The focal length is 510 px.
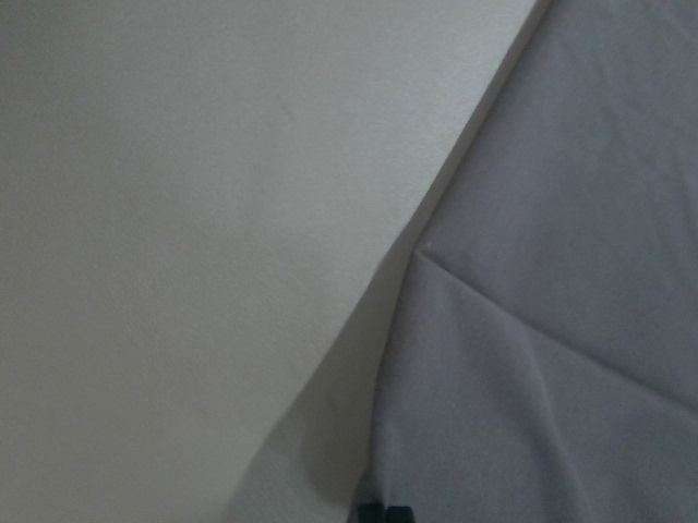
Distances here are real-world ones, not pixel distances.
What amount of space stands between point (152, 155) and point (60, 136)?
28 millimetres

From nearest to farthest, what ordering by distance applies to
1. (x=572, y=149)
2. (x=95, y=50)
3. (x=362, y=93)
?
(x=95, y=50) < (x=362, y=93) < (x=572, y=149)

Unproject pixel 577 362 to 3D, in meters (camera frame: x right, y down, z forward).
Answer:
(0.101, 0.043, 0.225)

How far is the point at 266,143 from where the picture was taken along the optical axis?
0.613 ft

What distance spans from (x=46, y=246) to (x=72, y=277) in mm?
12

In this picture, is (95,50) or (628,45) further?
(628,45)

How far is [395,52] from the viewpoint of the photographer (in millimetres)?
204

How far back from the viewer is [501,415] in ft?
0.68

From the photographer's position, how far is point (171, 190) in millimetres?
176

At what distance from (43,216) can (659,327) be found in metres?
0.27

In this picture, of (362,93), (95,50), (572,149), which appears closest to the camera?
(95,50)

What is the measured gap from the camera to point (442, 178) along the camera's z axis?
0.693ft

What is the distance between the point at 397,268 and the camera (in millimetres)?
204

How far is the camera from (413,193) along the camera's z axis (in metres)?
0.21

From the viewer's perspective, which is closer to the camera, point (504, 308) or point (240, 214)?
point (240, 214)

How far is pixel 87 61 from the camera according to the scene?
0.17 metres

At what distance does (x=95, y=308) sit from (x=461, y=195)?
14.5cm

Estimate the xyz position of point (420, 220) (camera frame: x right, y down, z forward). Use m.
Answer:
(0.029, -0.018, 0.208)

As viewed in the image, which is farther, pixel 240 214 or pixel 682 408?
pixel 682 408

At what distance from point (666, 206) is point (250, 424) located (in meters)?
0.22

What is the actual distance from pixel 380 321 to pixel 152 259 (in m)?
0.09

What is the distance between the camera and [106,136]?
169 millimetres

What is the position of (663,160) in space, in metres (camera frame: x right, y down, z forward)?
(0.155, -0.051, 0.249)
